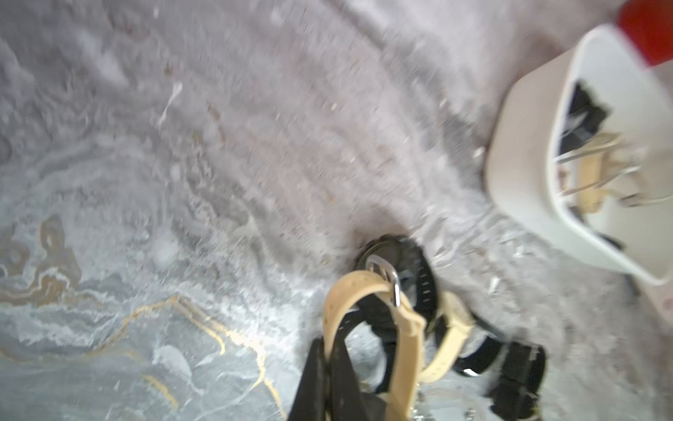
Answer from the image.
Tell me the distance from the viewpoint to the spot at 201,153. In cm, please. A rough figure will do. Leave out the unit.
16
How far from the camera would you say the spot at 383,366 is in cm? A rough figure will do. Leave out the unit.
21
what depth is the spot at 268,352 at
In cm, please. A rough figure will do. Leave out the unit.
17
How far does the spot at 216,196 lie from the point of view of this shot in cm? A rough figure will do. Leave out the unit.
16
